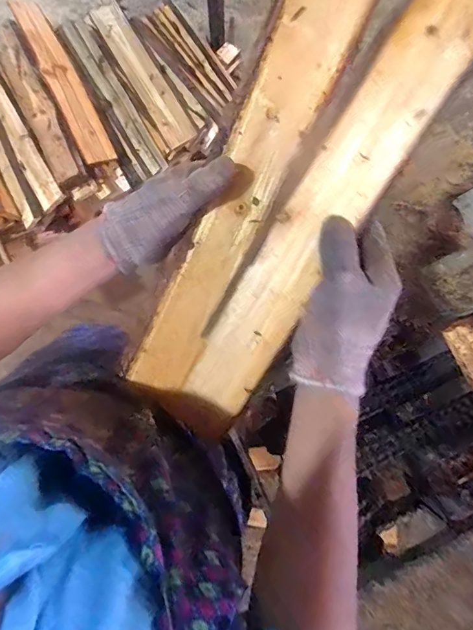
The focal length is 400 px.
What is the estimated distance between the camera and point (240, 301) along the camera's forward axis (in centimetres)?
36.8

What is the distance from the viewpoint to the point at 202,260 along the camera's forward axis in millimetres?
392

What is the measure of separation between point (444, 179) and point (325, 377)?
1.523m

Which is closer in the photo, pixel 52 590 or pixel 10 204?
pixel 52 590

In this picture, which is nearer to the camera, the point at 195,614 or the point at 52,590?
the point at 52,590

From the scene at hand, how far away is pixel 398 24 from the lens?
0.271 m

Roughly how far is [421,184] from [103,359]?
5.144ft

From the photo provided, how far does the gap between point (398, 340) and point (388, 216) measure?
1.050m

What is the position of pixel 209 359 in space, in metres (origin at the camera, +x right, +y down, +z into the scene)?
(-0.026, 0.037, 0.392)

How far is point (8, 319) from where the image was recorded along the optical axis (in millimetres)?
356

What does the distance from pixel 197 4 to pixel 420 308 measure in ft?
5.791

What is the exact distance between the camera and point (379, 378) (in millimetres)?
607

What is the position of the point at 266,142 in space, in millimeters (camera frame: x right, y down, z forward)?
(27, -160, 350)

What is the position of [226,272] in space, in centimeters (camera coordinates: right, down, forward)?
(-1.1, -4.6, 39.9)

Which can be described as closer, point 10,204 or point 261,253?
point 261,253

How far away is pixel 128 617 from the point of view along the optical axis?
23.2 cm

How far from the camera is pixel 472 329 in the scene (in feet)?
1.716

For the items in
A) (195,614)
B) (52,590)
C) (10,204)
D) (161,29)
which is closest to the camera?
(52,590)

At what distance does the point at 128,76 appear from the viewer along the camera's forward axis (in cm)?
100.1

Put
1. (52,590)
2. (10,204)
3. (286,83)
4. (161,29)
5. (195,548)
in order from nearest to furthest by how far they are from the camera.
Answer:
1. (52,590)
2. (195,548)
3. (286,83)
4. (10,204)
5. (161,29)

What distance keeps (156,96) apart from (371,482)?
3.240 feet

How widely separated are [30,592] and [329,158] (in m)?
0.327

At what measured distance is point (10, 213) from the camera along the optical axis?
0.895 meters
